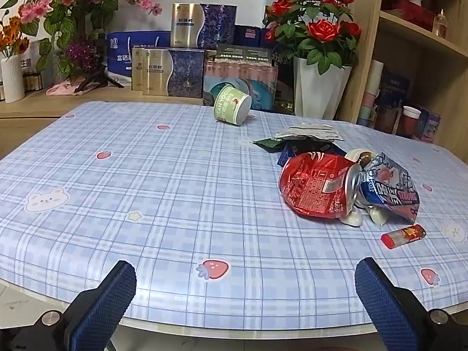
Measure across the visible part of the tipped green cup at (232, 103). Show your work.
Actual span ≈ 7.8 cm
Edge pixels: (225, 122), (238, 89)
Span in the image = √((238 − 225)² + (122 − 89)²) = 35 px
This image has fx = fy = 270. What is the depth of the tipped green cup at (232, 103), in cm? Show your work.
Depth = focal length × actual span / span in the image = 270 × 7.8 / 35 = 60.2 cm
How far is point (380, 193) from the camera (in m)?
0.323
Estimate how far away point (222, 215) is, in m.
0.323
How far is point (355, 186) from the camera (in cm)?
31.0
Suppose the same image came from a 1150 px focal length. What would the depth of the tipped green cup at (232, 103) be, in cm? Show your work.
Depth = focal length × actual span / span in the image = 1150 × 7.8 / 35 = 256.3 cm
